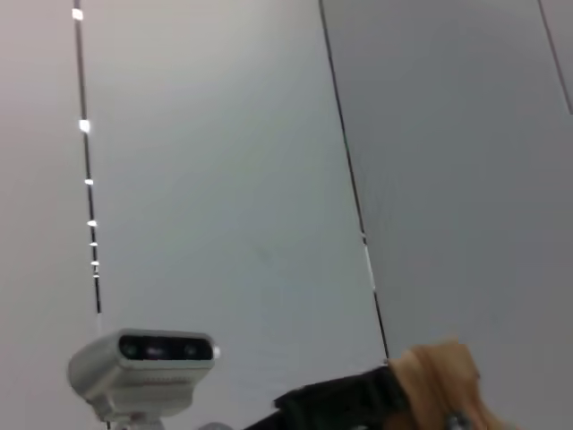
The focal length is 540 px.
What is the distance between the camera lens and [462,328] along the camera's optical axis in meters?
0.686

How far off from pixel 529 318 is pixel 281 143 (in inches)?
17.67

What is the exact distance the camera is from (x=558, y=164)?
0.545m

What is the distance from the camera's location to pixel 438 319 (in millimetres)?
722

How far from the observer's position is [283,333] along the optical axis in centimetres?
81.6

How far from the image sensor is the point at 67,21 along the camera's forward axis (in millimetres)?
805

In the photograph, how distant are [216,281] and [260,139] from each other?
23.5 centimetres

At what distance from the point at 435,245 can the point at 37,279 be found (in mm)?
527

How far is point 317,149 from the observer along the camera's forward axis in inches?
34.83

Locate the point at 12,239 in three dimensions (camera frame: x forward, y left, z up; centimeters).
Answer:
(72.7, 37.1, -3.1)

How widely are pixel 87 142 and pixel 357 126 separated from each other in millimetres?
400

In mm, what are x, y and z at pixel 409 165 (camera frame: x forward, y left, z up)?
(739, -159, 69)

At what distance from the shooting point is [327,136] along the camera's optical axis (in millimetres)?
894

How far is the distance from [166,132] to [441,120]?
399 mm

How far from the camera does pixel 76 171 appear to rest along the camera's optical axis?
768 millimetres

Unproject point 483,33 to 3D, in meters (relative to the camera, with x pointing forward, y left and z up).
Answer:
(0.619, -0.215, 0.207)

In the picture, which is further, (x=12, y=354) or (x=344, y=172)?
(x=344, y=172)

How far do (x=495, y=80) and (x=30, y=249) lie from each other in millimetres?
619

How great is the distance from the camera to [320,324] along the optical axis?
2.745ft
